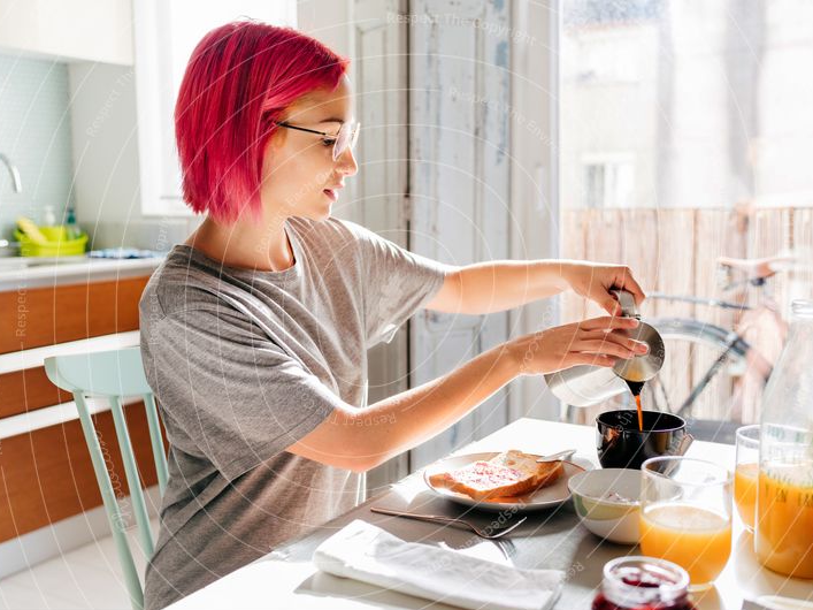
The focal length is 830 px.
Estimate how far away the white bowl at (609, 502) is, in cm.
73.0
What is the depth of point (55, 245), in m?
2.438
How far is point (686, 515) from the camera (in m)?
0.656
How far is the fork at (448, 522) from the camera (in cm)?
77.8
